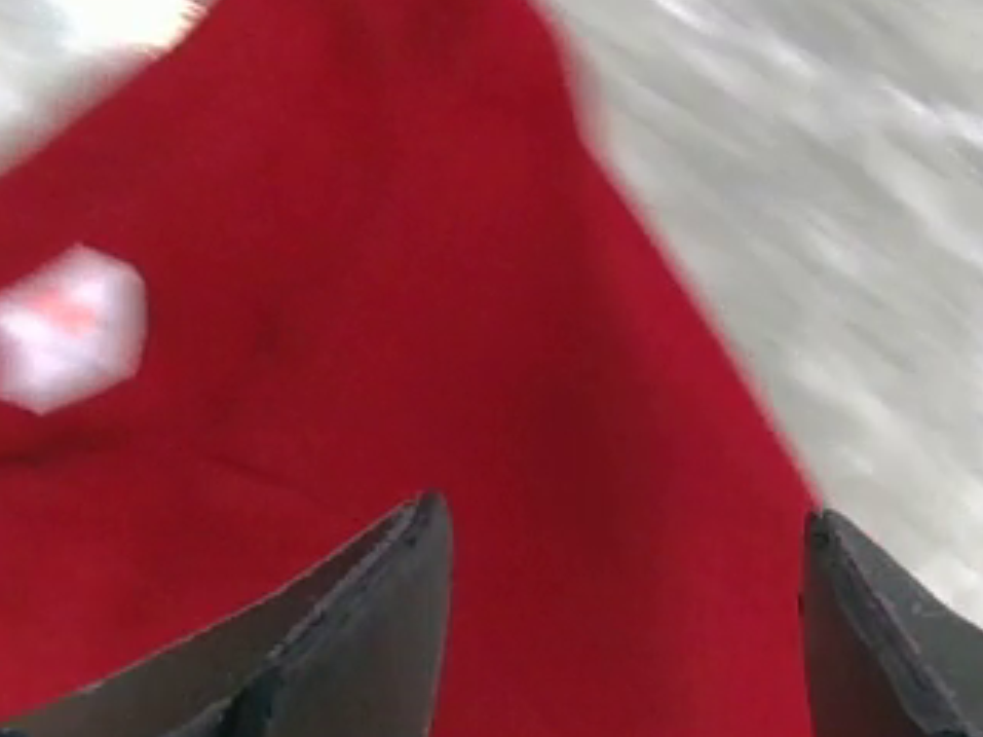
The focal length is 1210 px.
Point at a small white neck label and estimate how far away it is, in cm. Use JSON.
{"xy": [69, 328], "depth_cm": 23.9}
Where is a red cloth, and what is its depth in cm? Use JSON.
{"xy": [411, 297], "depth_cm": 26.0}
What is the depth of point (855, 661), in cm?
10.9
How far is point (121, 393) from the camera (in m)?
0.244
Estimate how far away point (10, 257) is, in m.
0.233
